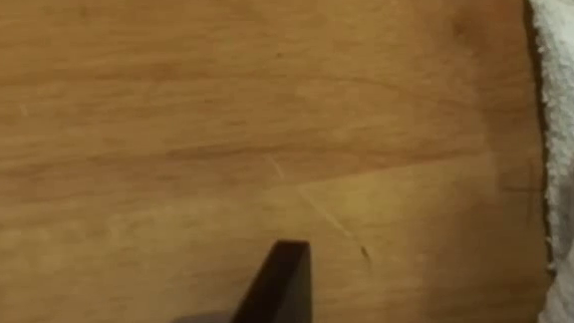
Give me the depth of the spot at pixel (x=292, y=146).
16.8 cm
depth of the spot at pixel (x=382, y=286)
16.2 cm
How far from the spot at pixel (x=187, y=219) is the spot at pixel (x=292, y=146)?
2.8 cm
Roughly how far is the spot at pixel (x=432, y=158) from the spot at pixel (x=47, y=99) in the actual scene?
8.6 cm
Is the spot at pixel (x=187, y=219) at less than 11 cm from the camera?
no
